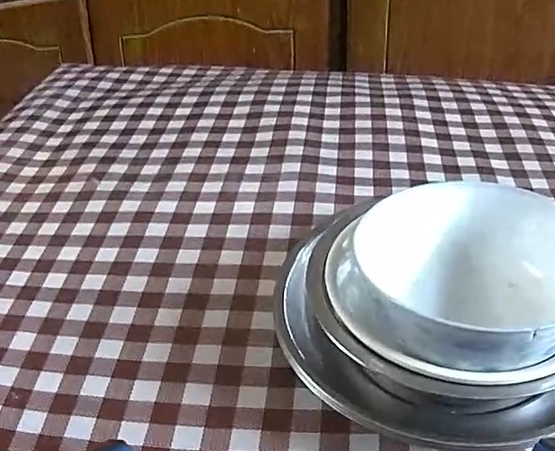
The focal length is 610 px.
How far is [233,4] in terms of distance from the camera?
2.754 feet

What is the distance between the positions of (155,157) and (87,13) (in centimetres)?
45.6

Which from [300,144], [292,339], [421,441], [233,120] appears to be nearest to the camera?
[421,441]

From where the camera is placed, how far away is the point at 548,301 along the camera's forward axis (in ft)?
0.833

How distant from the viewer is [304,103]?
630 millimetres

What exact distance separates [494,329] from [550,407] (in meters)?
0.061

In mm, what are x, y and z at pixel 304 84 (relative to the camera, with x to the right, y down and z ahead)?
(28, -160, 676)

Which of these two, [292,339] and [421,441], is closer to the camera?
[421,441]

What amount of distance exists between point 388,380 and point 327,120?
37.0 centimetres

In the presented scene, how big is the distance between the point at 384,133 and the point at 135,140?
239mm

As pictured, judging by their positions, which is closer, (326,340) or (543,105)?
(326,340)

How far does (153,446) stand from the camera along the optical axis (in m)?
0.298

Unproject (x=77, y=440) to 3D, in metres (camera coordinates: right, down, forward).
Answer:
(-0.110, 0.113, 0.302)

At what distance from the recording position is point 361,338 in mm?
276

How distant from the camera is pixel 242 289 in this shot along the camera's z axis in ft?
1.296

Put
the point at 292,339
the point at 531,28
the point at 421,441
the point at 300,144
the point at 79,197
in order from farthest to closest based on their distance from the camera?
the point at 531,28, the point at 300,144, the point at 79,197, the point at 292,339, the point at 421,441

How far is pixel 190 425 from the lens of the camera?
309 millimetres

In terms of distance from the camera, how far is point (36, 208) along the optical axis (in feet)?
1.601

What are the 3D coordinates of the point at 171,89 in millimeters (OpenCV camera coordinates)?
(-122, -157, 682)

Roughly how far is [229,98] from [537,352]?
1.571 ft

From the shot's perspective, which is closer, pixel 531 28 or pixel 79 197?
pixel 79 197

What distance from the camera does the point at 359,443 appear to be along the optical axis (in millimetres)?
292

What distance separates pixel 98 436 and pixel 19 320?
117mm
